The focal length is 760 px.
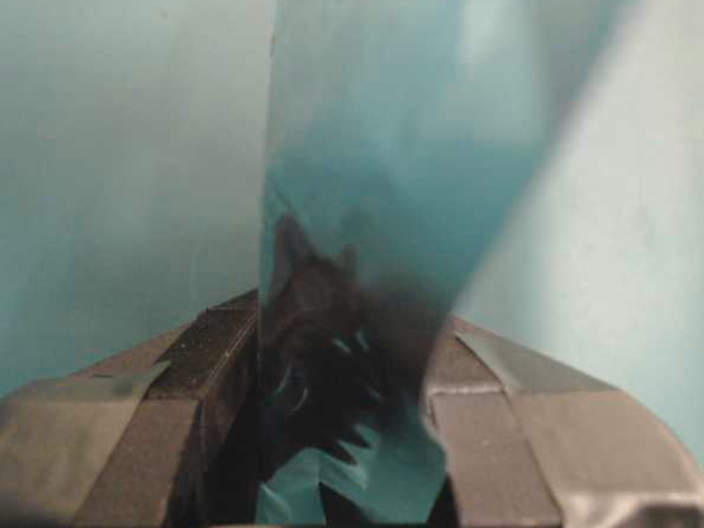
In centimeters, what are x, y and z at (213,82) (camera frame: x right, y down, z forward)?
(-3.6, -4.7, 19.8)

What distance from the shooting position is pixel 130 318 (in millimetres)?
166

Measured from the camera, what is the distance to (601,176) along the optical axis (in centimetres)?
21.0

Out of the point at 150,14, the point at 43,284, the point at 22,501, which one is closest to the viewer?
the point at 22,501

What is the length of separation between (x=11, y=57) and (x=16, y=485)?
154 mm

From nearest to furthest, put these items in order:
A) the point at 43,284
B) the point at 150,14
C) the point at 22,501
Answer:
the point at 22,501, the point at 43,284, the point at 150,14

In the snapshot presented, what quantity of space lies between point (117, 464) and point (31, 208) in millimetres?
116

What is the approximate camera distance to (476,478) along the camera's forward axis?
7.2 cm

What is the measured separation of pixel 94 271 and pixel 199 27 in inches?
3.06

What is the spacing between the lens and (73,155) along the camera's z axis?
181mm

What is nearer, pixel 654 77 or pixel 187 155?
pixel 187 155

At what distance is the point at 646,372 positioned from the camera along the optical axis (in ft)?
0.61

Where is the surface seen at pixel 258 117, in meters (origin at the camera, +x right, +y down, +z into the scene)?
(-0.024, -0.037, 0.192)

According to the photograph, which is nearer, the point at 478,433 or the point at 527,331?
the point at 478,433

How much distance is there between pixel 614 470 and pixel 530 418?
0.41 inches

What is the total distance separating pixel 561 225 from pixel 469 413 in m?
0.13

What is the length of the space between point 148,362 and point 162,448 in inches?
0.96

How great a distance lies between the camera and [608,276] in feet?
0.64

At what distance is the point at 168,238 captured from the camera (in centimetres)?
17.5

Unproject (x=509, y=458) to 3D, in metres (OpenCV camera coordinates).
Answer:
(0.016, 0.019, 0.075)

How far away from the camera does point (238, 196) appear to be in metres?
0.18

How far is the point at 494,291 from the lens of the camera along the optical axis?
7.36 inches

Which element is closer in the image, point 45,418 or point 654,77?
point 45,418
